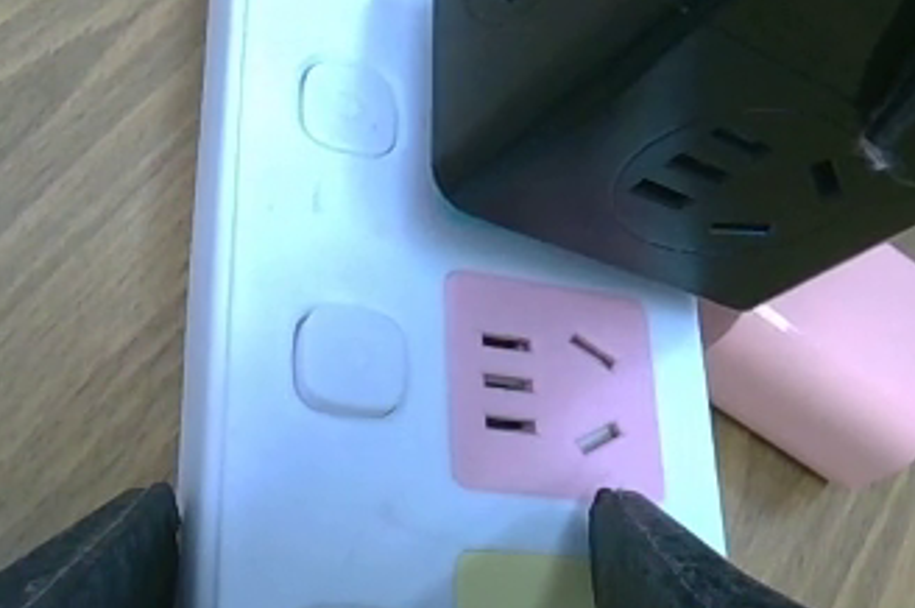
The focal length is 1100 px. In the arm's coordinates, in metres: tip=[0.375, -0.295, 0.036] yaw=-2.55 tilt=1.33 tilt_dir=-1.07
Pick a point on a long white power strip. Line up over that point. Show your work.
Long white power strip: at (338, 363)
Spot straight below the gripper: (383, 510)
Error right in the picture: about -0.009 m
Error up in the picture: about 0.018 m
Picture right, in the arm's axes = (cos(yaw), sin(yaw)) = (cos(-2.55), sin(-2.55)) = (-0.830, -0.558)
Picture up, in the arm's axes = (-sin(yaw), cos(yaw)) = (0.558, -0.830)
Move = error right * picture right + error up * picture up = -0.009 * (-0.830, -0.558) + 0.018 * (0.558, -0.830) = (0.018, -0.010) m
Target = tip + move = (0.375, -0.295) + (0.018, -0.010) = (0.393, -0.305) m
Length of the move = sqrt(0.018^2 + (-0.010)^2) = 0.021 m
Lined up before the move (within 0.02 m)? 0.021 >= 0.02, so no
